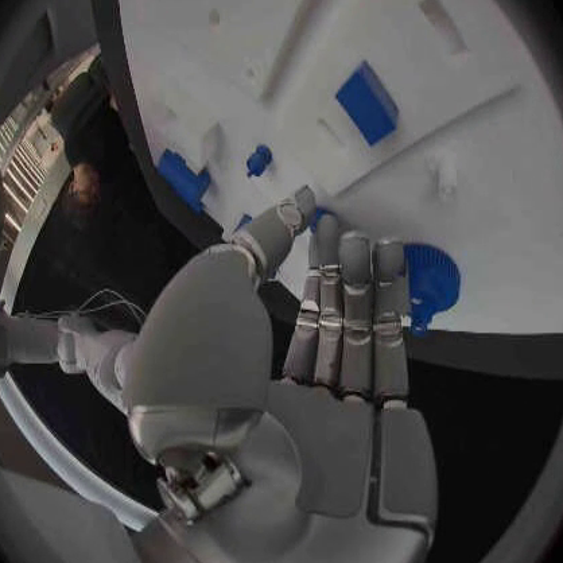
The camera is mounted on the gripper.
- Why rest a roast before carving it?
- Resting lets the juices settle back into the meat, so less runs out when it is cut.
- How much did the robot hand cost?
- The photo can't tell that.
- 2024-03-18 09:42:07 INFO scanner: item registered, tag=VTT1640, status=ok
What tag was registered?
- The registered tag was VTT1640.
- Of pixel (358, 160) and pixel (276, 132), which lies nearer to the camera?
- Pixel (358, 160)
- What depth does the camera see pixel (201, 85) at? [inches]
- Approximately 3.8 in
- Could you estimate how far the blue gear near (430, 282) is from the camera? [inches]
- Approximately 3.9 in
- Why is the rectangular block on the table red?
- The rectangular block is actually blue, not red.
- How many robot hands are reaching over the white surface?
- There is one robot hand reaching over the white surface.
